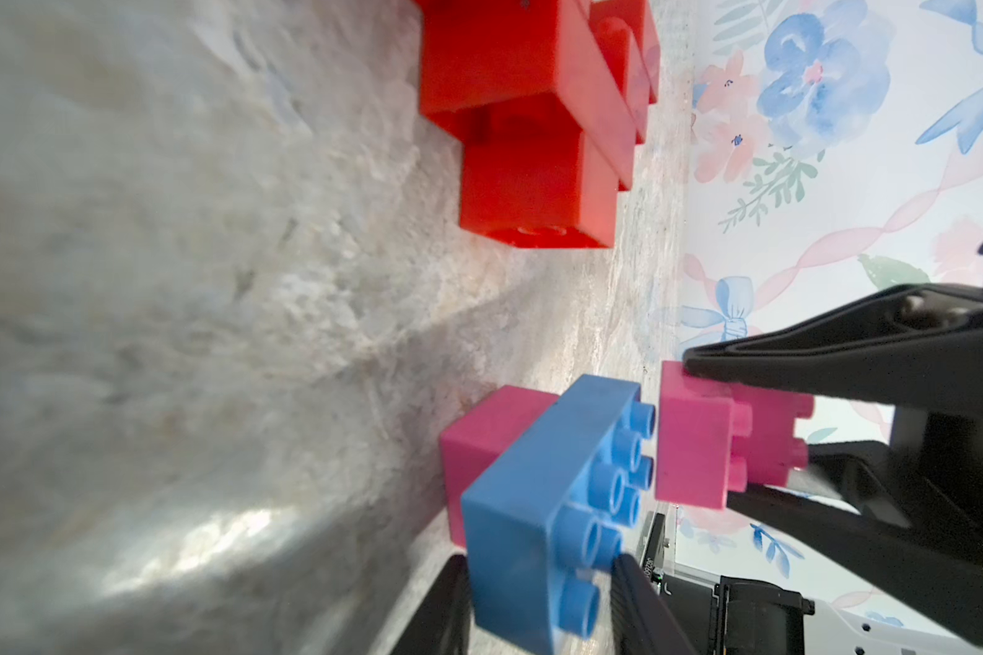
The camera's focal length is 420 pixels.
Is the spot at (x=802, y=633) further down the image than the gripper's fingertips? yes
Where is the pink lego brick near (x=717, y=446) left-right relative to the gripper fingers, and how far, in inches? 1.9 in right
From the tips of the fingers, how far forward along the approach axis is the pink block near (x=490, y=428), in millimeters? approximately 18 mm
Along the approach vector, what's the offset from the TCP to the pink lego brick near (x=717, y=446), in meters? approximately 0.024 m
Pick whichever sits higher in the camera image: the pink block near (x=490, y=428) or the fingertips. the pink block near (x=490, y=428)
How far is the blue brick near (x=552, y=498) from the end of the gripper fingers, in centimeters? approximately 3.0 cm
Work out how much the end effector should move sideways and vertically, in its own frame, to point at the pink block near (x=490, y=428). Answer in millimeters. 13 mm left and 23 mm up
